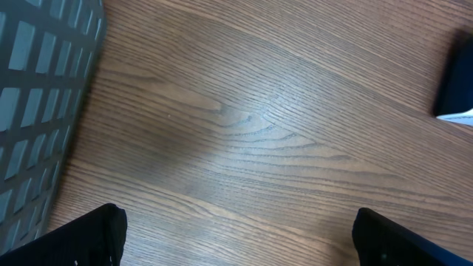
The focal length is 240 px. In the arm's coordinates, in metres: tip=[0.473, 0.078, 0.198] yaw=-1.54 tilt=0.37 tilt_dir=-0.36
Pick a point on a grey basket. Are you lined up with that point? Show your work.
Grey basket: at (52, 29)
Going straight down, the gripper lands at: (211, 142)
Error right in the picture ≈ -0.105 m
Error up in the picture ≈ 0.091 m
Picture right, in the arm's axes = (cos(yaw), sin(yaw)) = (cos(-1.54), sin(-1.54)) = (0.031, -1.000)
Picture up, in the arm's axes = (-sin(yaw), cos(yaw)) = (1.000, 0.031)
Move = error right * picture right + error up * picture up = -0.105 * (0.031, -1.000) + 0.091 * (1.000, 0.031) = (0.088, 0.108) m
Goal = tip + move = (0.473, 0.078) + (0.088, 0.108) = (0.561, 0.186) m
Length of the move = sqrt(0.088^2 + 0.108^2) = 0.139 m
Lined up (within 0.02 m)? 0.139 >= 0.02, so no
